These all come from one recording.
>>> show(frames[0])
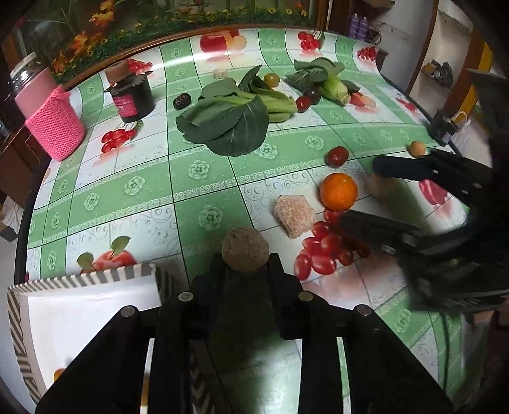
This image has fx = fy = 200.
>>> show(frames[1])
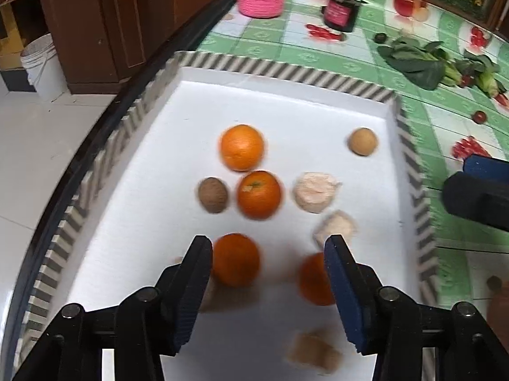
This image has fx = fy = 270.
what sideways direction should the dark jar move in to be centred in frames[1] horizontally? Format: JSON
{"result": "left"}

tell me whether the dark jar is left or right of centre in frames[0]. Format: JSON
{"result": "left"}

